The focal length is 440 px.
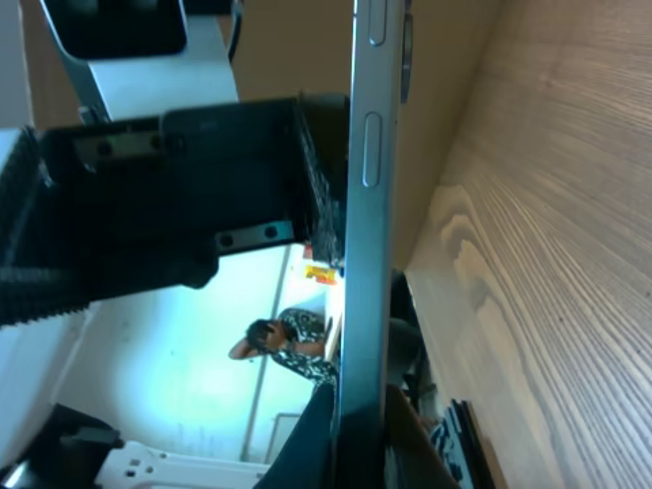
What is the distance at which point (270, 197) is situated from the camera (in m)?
0.19

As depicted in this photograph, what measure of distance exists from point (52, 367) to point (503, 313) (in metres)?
0.42

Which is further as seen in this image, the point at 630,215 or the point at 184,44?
the point at 630,215

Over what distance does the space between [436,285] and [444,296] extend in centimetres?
4.5

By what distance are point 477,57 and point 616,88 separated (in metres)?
0.39

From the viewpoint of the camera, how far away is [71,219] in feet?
0.57

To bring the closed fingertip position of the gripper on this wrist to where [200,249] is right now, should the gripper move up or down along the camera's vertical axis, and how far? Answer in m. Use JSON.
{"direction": "up", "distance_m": 0.033}

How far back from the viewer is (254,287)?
2.96m

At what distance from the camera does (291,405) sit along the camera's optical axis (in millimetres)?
3280

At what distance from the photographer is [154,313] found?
3.11 metres

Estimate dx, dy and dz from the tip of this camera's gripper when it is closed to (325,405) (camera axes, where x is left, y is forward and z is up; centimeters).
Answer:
(0.8, -1.4, 0.5)

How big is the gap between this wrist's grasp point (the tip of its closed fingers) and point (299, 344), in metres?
2.57

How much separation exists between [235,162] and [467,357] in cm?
46.2

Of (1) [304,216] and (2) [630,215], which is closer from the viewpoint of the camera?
(1) [304,216]

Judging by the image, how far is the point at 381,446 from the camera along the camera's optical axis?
0.236 ft

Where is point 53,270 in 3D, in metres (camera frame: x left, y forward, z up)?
(0.091, 0.155, -0.009)

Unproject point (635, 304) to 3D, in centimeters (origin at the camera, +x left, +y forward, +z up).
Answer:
(-22.3, 29.8, -4.4)

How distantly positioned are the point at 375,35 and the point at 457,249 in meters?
0.61

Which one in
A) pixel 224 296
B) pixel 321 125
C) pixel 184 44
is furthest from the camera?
pixel 224 296

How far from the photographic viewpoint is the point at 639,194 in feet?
1.03

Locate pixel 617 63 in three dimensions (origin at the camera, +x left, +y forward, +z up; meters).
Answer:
(-0.260, 0.369, 0.162)

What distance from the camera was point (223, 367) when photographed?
3.20 metres

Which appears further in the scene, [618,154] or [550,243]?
[550,243]

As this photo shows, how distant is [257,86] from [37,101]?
15.75 inches

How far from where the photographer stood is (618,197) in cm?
33.6

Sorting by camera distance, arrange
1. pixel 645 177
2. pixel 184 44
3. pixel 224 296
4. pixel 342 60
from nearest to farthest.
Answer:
pixel 184 44 < pixel 645 177 < pixel 342 60 < pixel 224 296

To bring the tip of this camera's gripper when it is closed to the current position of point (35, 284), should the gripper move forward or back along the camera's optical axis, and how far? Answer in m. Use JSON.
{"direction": "forward", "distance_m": 0.046}
